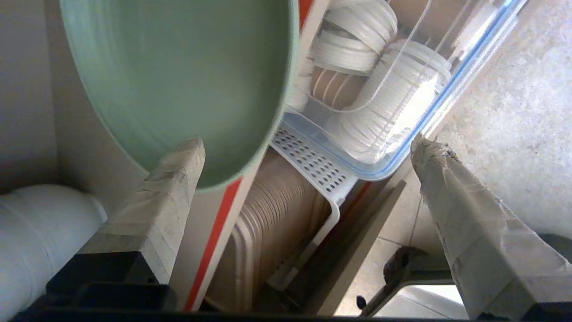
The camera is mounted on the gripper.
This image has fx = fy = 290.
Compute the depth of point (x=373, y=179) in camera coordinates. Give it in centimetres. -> About 36.3 centimetres.
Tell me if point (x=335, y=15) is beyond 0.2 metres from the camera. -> yes
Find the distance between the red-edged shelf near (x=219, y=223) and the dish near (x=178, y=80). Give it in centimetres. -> I get 11.4 centimetres.
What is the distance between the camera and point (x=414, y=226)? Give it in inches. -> Depth: 26.5 inches.
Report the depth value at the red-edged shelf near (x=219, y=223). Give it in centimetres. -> 23.4 centimetres, roughly.
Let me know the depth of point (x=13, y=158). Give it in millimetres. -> 318 millimetres, roughly.
